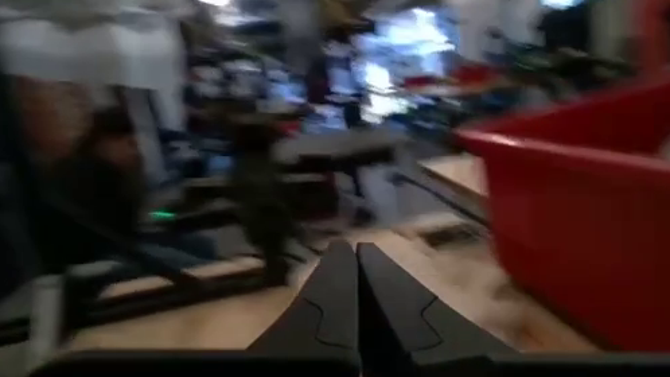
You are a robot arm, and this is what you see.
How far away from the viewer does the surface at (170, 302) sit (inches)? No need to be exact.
30 in
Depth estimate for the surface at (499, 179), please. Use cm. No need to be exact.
56 cm
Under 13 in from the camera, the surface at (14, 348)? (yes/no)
No
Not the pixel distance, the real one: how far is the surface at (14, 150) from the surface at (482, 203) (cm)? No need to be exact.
93 cm
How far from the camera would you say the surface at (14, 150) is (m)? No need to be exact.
0.63 m
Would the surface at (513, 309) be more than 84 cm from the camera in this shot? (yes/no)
No
